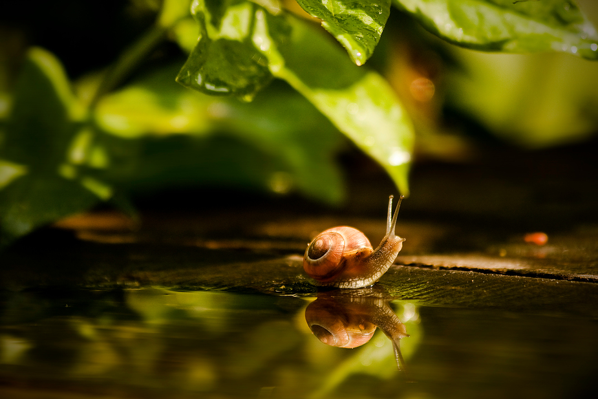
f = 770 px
(1) From the image, estimate how long the brown shell located at <332, 251> really is. Use inches.
Solution: Approximately 0.7 inches
(2) How far away does the green leaf located at <219, 139> sit from the point where this was shot (inches)?
Solution: Approximately 12.0 inches
(3) Distance of the brown shell located at <332, 251> from the lens (inches)?
Solution: Approximately 8.1 inches
